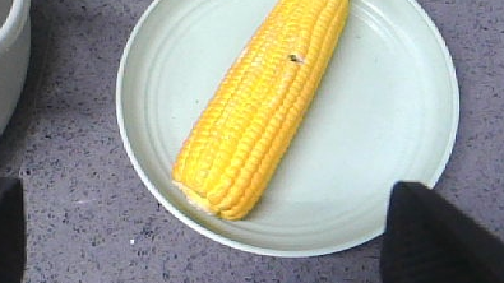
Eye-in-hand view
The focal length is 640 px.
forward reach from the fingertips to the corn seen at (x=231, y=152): 18.7 centimeters.
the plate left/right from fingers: Right 10.1 centimeters.
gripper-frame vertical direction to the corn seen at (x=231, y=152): Down.
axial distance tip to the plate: 23.0 centimeters.
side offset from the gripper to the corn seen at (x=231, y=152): Right 1.3 centimeters.
